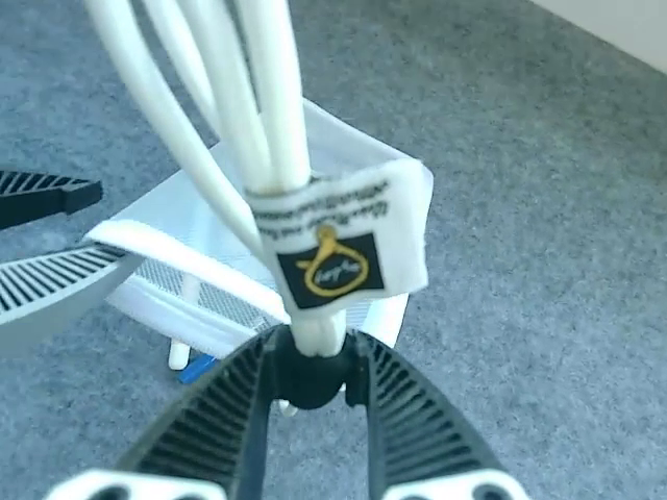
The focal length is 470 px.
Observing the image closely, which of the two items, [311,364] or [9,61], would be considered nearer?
[311,364]

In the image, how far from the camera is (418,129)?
1.199 ft

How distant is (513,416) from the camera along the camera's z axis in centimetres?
29.9

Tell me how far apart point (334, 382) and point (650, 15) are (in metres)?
0.442

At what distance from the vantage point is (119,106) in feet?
1.128

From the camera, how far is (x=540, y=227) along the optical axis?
0.348 meters

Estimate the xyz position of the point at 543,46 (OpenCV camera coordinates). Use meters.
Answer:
(0.171, -0.177, 0.408)

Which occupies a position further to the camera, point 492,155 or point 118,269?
point 492,155

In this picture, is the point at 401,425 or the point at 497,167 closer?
the point at 401,425

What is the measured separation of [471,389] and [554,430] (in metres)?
0.058

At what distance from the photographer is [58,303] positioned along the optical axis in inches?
6.33

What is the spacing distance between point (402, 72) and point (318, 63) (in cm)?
6.9

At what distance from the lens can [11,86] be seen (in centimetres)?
34.1

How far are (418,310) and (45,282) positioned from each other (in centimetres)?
21.8

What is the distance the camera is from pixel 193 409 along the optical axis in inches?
3.59

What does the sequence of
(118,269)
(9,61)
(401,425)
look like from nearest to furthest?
(401,425)
(118,269)
(9,61)

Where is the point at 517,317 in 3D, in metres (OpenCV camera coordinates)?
(0.117, 0.046, 0.322)

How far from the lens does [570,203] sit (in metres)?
0.357

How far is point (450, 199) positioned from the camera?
1.139 ft

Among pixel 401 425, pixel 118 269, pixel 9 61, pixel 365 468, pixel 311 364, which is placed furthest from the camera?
pixel 9 61

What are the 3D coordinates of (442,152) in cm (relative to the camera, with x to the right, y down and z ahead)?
(7.4, -7.5, 36.0)

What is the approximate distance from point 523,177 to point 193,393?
12.80 inches

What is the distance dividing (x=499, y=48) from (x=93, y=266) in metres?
0.366
